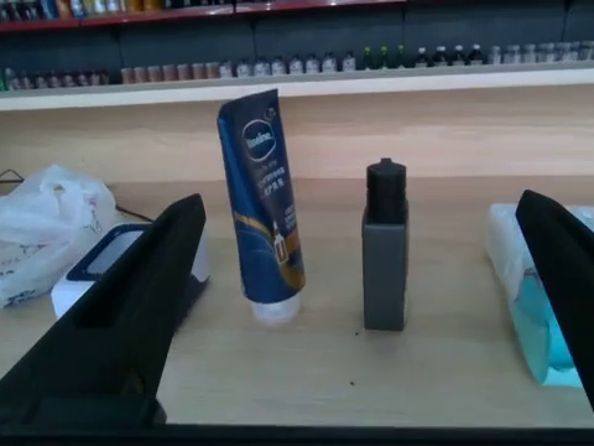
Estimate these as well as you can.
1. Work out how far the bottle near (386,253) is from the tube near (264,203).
0.109 m or so.
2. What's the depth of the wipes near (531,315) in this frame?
Somewhere near 0.318 m.
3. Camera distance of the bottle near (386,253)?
It's roughly 0.333 m from the lens.
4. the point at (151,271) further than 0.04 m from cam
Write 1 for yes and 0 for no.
1
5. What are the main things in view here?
Tube, black bottle-like item, plastic bag, white device, teal-and-white packet, small bottles on shelves
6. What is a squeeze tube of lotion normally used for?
Moisturizing skin
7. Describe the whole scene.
Several items stand or lie on a pale wooden surface, seen between two black gripper fingers. Behind them, rows of small bottles and containers line shelves against a dark wall.
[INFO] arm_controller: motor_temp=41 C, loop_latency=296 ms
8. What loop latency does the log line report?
The log line reports a loop latency of 296 ms.
